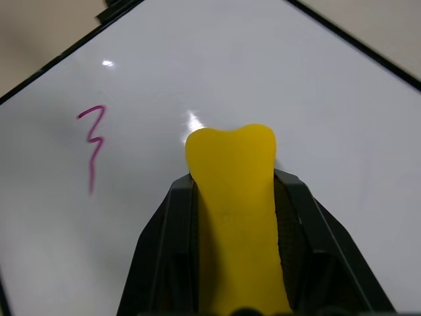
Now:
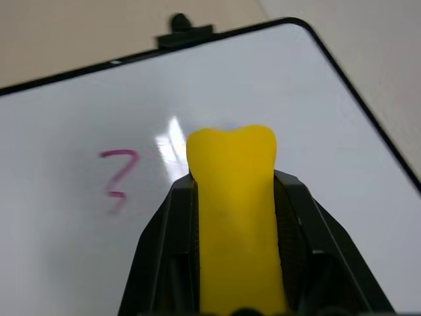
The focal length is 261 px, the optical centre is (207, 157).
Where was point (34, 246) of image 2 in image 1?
[40, 198]
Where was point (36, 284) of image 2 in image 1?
[48, 223]
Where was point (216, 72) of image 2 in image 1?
[146, 14]
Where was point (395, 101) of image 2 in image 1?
out of view
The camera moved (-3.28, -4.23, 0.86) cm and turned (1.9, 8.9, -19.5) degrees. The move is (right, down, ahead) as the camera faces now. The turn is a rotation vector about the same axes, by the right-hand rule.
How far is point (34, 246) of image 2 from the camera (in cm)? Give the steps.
Match in image 1: (40, 198)
Lens distortion: small
With the camera's turn undone = (40, 198) rotated by (-1.9, -8.9, 19.5) degrees = (-30, 139)
Parallax in y = 139 - 246 = -107 px
Pixels from centre = 139 - 157 = -18 px
Depth = (focal length × move down - pixels from centre × move ahead) / parallax = (261 × (-4.23) - (-18) × 0.86) / (-107) = (-1104.03 - (-15.48)) / (-107) = -1088.55 / (-107) = 10.2 cm
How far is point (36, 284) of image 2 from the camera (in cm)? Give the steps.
Match in image 1: (48, 223)
Lens distortion: small
With the camera's turn undone = (48, 223) rotated by (-1.9, -8.9, 19.5) degrees = (-32, 169)
Parallax in y = 169 - 284 = -115 px
Pixels from centre = 169 - 157 = 12 px
Depth = (focal length × move down - pixels from centre × move ahead) / parallax = (261 × (-4.23) - 12 × 0.86) / (-115) = (-1104.03 - 10.32) / (-115) = -1114.35 / (-115) = 9.7 cm
